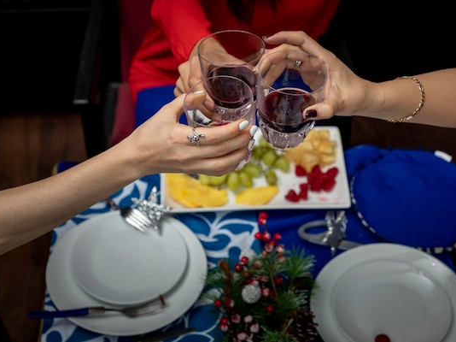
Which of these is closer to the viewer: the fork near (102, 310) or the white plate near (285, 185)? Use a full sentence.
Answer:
Between the fork near (102, 310) and the white plate near (285, 185), the one that comes first in depth is the fork.
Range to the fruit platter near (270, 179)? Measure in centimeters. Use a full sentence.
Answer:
The fruit platter near (270, 179) lies at roughly 151.4 centimeters from the camera.
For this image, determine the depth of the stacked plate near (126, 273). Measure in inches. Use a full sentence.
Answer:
The camera sees the stacked plate near (126, 273) at a depth of 53.6 inches.
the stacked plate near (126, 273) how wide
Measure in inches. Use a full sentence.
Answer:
Edge to edge, the stacked plate near (126, 273) spans 10.2 inches.
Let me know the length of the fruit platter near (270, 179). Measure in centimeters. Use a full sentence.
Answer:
The longest visible dimension of the fruit platter near (270, 179) is 33.3 centimeters.
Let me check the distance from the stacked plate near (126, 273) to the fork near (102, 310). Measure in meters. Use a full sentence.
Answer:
Taking depth into account, the stacked plate near (126, 273) and the fork near (102, 310) are 0.086 meters apart.
